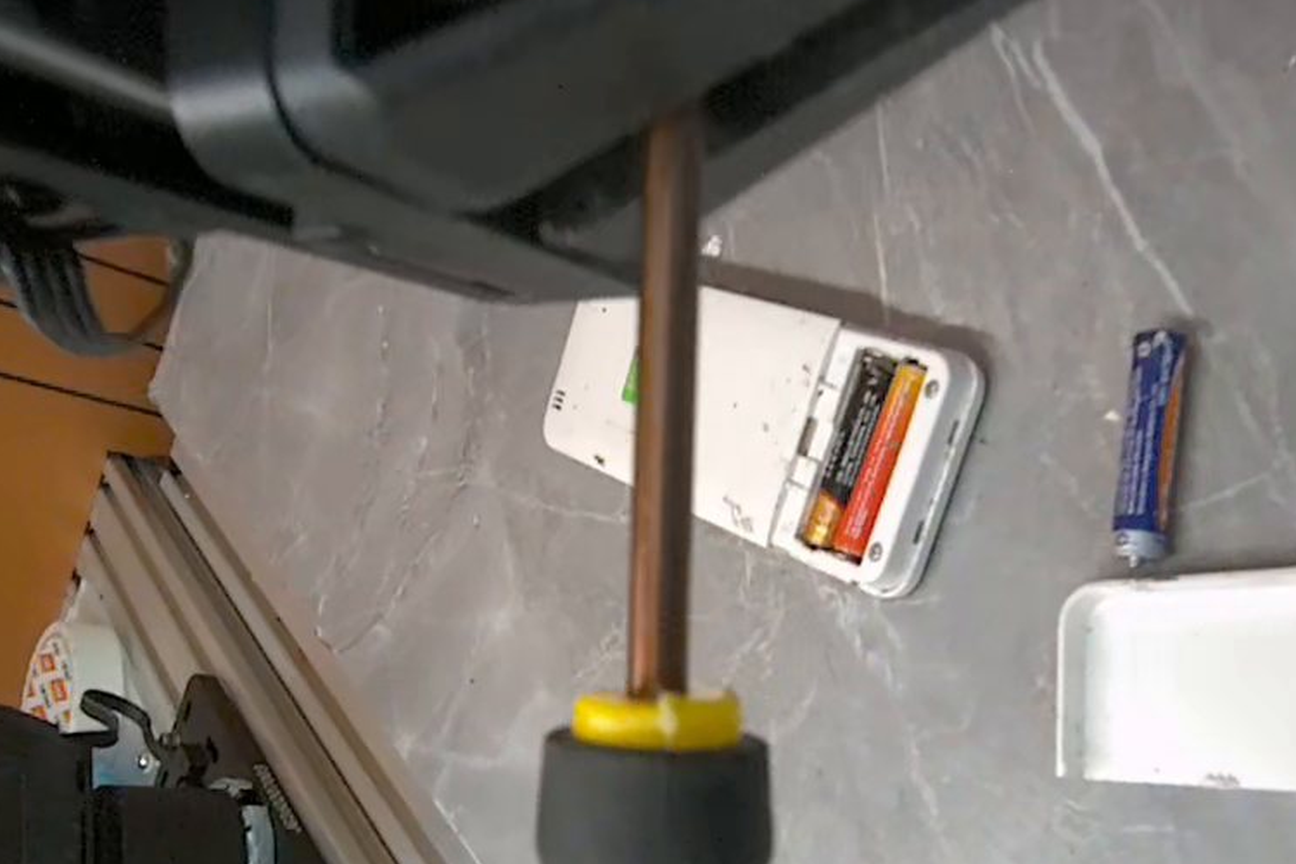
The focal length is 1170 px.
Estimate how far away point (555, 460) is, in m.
0.38
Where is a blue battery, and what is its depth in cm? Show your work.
Pixel: (1158, 351)
Edge pixels: (1138, 564), (1158, 329)
Apparent size = sqrt((1158 - 1138)**2 + (564 - 329)**2) = 236 px
Real size ~ 4.4 cm
Distance from the camera = focal length * real size / apparent size = 1170 * 4.4 / 236 = 21.8 cm
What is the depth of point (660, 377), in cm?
8.2
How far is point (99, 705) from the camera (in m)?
0.55
